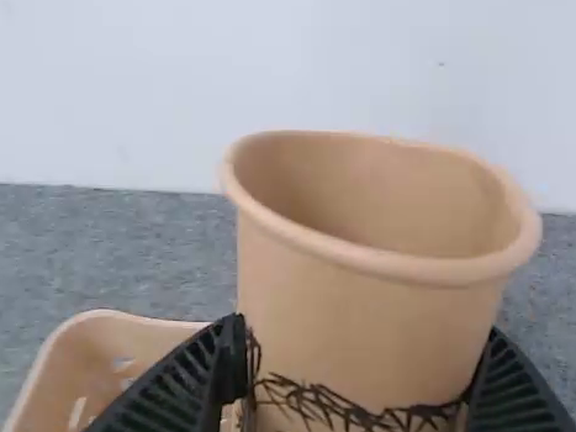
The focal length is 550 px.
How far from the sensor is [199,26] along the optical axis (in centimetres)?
37.7

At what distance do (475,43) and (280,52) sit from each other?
0.131 m

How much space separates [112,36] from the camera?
388 millimetres

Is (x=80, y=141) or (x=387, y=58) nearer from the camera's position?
(x=387, y=58)

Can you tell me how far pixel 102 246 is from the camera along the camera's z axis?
16.91 inches

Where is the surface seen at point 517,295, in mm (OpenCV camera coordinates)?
(164, 57, 389)

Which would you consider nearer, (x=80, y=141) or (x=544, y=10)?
(x=544, y=10)

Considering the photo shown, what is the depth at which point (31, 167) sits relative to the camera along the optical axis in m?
0.474

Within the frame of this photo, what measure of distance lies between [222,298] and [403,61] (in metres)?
0.207

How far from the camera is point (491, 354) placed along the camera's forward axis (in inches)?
4.33

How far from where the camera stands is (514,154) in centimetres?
42.1

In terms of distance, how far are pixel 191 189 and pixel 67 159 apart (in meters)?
0.100

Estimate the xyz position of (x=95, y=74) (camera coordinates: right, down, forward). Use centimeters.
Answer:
(-13.6, -10.0, 40.9)

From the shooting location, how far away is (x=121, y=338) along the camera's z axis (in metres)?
0.201

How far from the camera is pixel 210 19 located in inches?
14.66

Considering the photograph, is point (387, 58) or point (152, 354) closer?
point (152, 354)

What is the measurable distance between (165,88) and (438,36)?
0.195 m

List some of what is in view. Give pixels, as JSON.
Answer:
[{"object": "upright paper cup", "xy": [375, 285]}]
